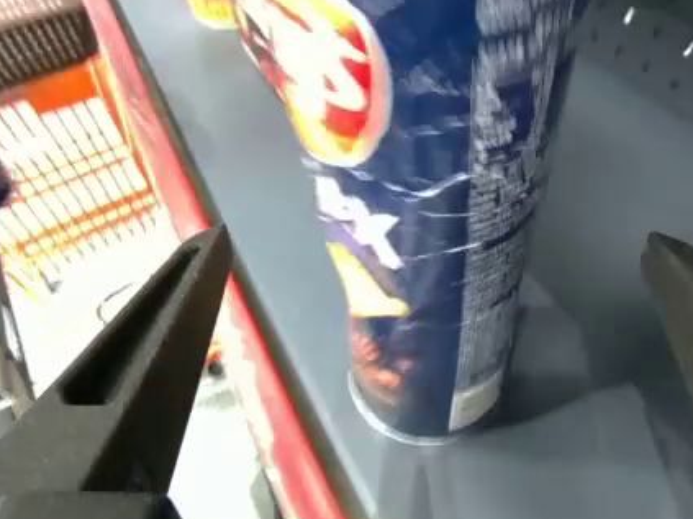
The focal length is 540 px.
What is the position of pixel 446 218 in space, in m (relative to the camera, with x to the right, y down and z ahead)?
(0.023, -0.009, 0.120)

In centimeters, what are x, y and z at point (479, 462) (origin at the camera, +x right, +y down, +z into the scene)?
(5.4, 8.3, 21.3)

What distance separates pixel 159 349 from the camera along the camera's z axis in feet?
0.294

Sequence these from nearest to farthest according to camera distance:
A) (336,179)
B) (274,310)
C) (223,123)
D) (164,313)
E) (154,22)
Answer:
(164,313), (336,179), (274,310), (223,123), (154,22)

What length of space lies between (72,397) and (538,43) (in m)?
0.095

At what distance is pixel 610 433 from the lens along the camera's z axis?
0.697 feet

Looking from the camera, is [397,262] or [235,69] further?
[235,69]

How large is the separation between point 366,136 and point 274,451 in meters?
0.172

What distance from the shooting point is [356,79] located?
9.9 cm

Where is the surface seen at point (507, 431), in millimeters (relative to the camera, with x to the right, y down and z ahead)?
(68, 73, 219)

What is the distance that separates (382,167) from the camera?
0.113m

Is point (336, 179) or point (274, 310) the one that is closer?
point (336, 179)

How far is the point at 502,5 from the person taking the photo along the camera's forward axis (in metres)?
0.085

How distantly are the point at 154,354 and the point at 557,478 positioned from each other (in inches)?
7.06

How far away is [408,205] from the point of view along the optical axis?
119 mm

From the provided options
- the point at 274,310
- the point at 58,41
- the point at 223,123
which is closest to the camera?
the point at 274,310

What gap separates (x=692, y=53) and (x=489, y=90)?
29.2 centimetres

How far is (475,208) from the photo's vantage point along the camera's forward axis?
4.67 inches

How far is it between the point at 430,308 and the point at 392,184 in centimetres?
4.4

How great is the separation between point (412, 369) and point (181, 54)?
1.169 ft

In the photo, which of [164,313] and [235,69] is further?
[235,69]

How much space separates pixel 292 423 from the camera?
0.233 m

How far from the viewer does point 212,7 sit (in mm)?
443
